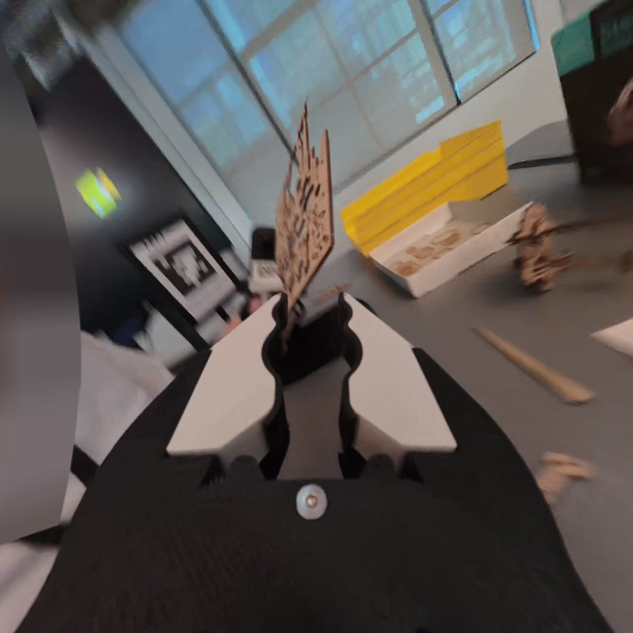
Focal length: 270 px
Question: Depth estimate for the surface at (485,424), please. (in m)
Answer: Roughly 0.068 meters.

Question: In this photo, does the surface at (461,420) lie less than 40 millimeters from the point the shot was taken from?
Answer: No.

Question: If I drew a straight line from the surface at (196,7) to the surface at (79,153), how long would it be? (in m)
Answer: Roughly 2.030 meters.

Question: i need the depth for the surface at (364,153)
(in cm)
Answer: Roughly 263.2 centimeters.

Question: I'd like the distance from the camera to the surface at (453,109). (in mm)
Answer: Roughly 2461 millimeters.

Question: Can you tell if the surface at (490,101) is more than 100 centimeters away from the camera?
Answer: Yes.

